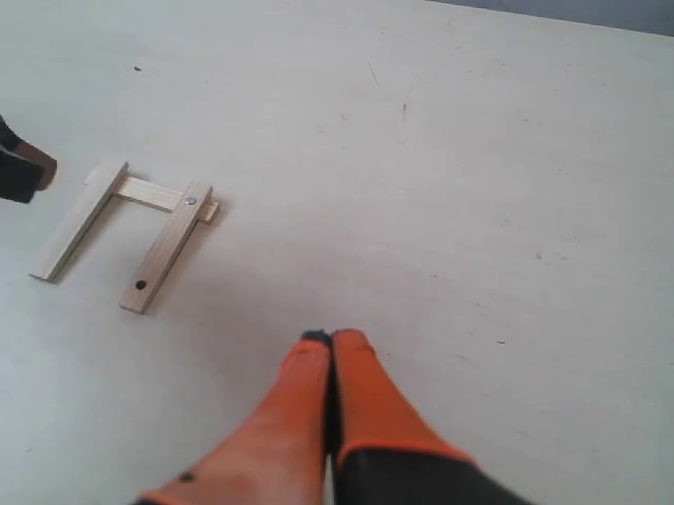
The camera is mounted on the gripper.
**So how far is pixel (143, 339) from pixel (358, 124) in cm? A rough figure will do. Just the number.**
25

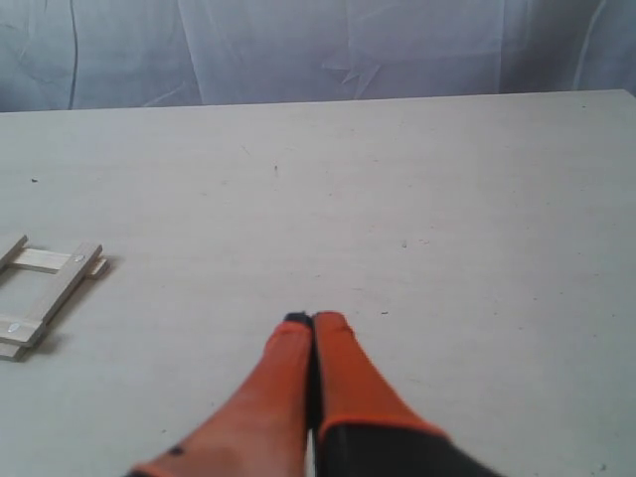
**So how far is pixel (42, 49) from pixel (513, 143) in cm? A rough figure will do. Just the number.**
72

